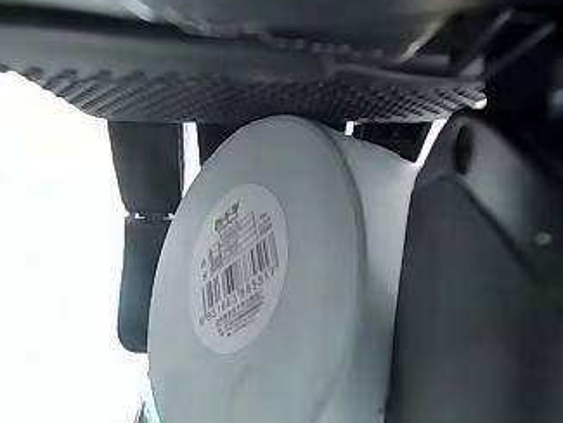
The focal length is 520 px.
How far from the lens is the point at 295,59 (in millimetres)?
66

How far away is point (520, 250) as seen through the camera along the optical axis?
5.0 cm

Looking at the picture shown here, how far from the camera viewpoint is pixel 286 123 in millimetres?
89

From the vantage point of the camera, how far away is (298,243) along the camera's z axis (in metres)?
0.079

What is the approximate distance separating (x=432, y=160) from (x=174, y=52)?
3.3cm

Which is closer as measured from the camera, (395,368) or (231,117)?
(395,368)

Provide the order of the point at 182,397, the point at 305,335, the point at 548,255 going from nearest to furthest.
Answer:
the point at 548,255 → the point at 305,335 → the point at 182,397

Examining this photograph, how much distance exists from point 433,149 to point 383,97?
0.078 feet

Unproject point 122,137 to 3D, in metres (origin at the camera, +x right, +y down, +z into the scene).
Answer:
(-0.039, -0.018, 0.128)

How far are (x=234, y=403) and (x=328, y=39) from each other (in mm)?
57

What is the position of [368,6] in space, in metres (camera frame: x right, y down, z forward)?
(0.008, -0.019, 0.051)

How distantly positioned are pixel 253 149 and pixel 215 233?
0.056ft

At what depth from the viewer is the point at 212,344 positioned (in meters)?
0.090

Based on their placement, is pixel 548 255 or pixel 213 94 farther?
pixel 213 94

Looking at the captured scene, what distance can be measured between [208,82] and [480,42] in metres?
0.037

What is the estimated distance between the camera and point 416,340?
0.211ft

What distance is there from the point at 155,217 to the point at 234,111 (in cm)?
5.5

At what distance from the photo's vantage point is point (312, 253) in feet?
0.249

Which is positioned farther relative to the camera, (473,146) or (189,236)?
(189,236)

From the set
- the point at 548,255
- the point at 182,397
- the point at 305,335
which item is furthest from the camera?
the point at 182,397

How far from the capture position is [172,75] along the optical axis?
2.83 inches

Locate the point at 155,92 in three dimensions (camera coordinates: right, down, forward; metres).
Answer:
(-0.019, -0.018, 0.081)

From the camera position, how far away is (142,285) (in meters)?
0.134
